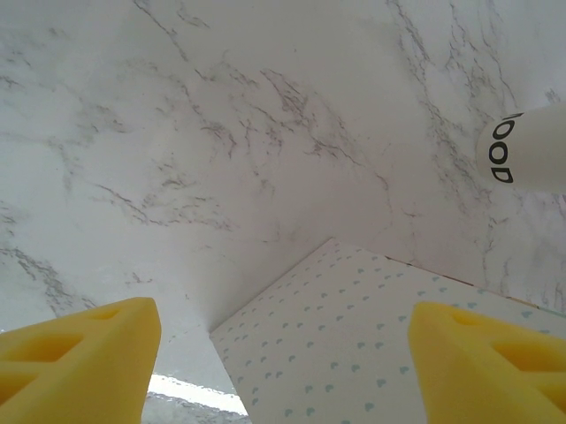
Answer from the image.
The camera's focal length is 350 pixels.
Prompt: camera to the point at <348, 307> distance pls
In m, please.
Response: 0.18 m.

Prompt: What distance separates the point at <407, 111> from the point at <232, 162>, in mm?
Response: 152 mm.

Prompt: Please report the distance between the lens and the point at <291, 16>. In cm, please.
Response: 23 cm.

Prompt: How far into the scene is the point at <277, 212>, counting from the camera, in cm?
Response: 24 cm.

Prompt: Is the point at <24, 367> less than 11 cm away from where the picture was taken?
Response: Yep.

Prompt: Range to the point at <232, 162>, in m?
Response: 0.22 m.

